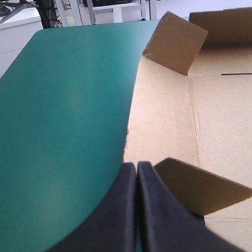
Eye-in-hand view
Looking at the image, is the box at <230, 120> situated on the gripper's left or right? right
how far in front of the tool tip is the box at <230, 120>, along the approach 25.2 centimetres
